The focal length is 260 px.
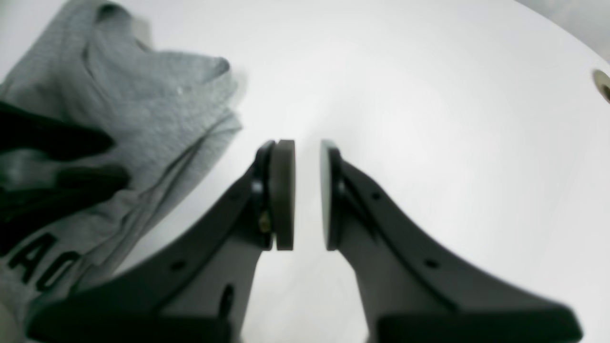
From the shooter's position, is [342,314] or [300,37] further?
[300,37]

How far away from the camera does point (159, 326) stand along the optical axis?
3.9 centimetres

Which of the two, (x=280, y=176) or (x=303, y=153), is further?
(x=303, y=153)

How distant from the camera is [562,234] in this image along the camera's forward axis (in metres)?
0.255

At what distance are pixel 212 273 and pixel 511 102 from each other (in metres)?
0.381

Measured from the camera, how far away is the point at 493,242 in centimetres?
24.1

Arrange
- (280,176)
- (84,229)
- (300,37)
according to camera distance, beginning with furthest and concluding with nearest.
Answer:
(300,37)
(84,229)
(280,176)

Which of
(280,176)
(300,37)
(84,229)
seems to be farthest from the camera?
(300,37)

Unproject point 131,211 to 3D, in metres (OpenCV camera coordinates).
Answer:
(-0.143, 0.032, 0.213)

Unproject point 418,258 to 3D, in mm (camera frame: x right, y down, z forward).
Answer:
(25, 20, 59)

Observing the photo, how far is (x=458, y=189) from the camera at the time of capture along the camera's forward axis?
257 mm

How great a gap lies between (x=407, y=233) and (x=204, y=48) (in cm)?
28.0

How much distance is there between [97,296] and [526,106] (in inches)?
16.39

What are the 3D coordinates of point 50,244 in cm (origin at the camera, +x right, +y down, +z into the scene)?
(-19.6, 5.6, 19.7)

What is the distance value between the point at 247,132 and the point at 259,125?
14mm

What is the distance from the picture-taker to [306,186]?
24.2cm

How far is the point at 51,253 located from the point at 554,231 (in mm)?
444

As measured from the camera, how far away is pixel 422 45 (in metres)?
0.319

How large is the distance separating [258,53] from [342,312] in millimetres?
259

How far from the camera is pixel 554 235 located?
25.3cm

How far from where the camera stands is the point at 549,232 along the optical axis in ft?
0.832

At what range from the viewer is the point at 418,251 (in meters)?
0.061
